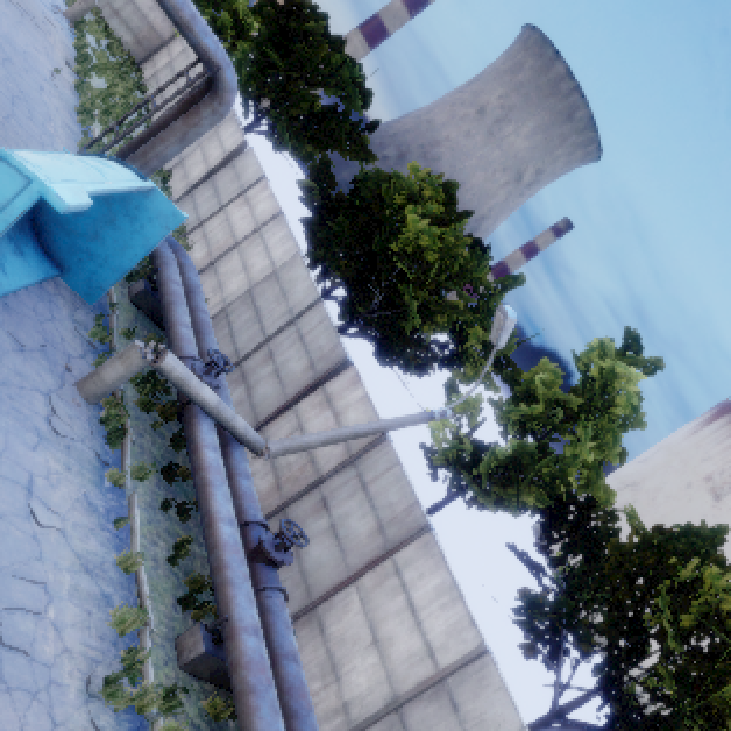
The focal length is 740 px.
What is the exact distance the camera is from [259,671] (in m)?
10.3

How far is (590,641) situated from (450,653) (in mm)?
4887

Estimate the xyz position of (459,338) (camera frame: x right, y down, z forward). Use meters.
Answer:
(3.07, -0.70, 23.58)

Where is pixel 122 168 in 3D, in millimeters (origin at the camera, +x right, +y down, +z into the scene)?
(-4505, -3568, 16125)

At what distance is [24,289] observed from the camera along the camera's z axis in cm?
1545

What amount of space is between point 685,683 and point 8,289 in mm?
14276

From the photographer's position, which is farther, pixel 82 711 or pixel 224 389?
pixel 224 389

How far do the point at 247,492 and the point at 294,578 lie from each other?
2172 mm

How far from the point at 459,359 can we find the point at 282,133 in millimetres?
19287

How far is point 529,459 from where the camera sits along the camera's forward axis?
66.1 ft

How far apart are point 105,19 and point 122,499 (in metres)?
36.7

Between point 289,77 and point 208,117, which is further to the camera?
point 289,77

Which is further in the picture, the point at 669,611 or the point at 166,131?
the point at 166,131

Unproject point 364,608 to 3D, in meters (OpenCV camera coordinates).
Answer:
(0.01, 4.64, 13.66)

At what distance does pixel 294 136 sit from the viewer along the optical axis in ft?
121

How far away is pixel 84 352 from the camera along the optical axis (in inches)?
622

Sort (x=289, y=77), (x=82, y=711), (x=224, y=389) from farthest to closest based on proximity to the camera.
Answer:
(x=289, y=77) > (x=224, y=389) > (x=82, y=711)

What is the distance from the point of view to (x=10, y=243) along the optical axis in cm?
1561

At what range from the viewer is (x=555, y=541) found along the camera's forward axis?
1682cm

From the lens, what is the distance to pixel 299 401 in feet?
61.9

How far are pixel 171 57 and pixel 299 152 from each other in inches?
421

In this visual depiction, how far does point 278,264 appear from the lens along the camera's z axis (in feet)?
77.9

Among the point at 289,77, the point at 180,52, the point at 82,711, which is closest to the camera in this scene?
the point at 82,711
